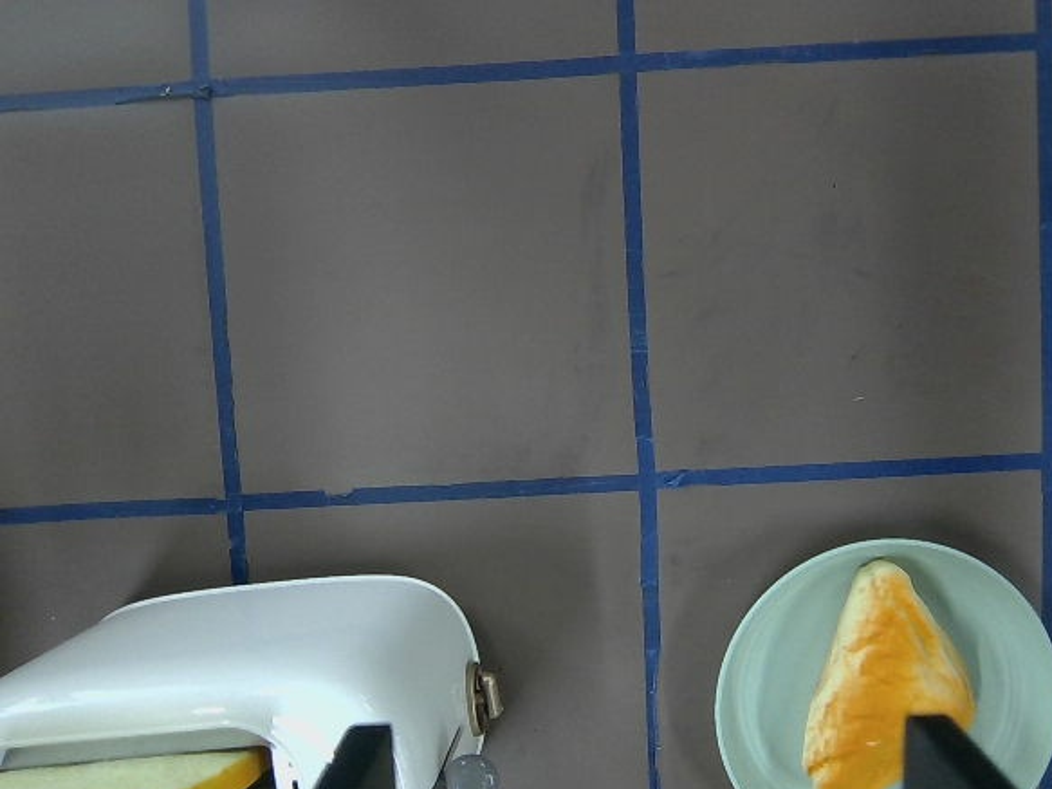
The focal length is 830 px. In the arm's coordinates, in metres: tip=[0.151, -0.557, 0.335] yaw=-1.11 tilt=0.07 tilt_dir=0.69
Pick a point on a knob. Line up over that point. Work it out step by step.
Knob: pixel (473, 780)
Where the gripper would land: (612, 515)
Error right in the image ≈ -0.065 m
Error up in the image ≈ -0.099 m
Image right, in the arm's axes = (cos(yaw), sin(yaw)) = (cos(-1.11), sin(-1.11)) = (0.445, -0.896)
Image up, in the arm's axes = (-sin(yaw), cos(yaw)) = (0.896, 0.445)
Move = error right * image right + error up * image up = -0.065 * (0.445, -0.896) + (-0.099) * (0.896, 0.445) = (-0.118, 0.014) m
New position = tip + move = (0.151, -0.557) + (-0.118, 0.014) = (0.033, -0.543) m
Distance to move = sqrt((-0.118)^2 + 0.014^2) = 0.119 m
Lined up before the move (within 0.02 m)? 0.119 >= 0.02, so no
